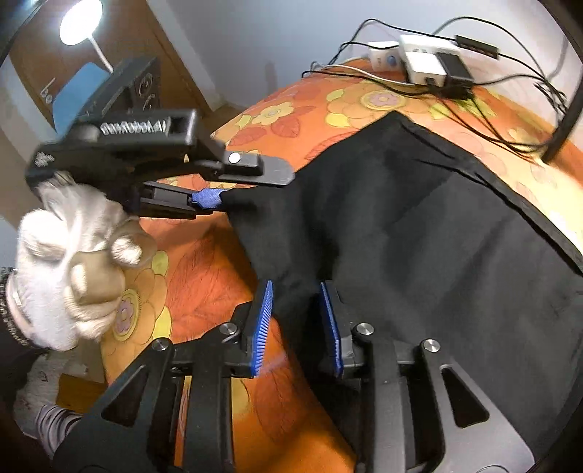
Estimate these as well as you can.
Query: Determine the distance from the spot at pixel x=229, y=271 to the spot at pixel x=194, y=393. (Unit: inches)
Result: Around 4.7 inches.
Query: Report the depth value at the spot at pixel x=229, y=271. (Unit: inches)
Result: Around 6.5 inches.
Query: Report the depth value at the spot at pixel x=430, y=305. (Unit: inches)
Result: Around 4.0 inches.
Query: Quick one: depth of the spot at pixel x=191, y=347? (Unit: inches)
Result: Around 2.8 inches.
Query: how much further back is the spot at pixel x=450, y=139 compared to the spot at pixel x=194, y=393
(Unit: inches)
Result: Around 4.6 inches.
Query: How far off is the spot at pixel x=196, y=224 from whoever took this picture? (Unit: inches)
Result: Around 8.1 inches.
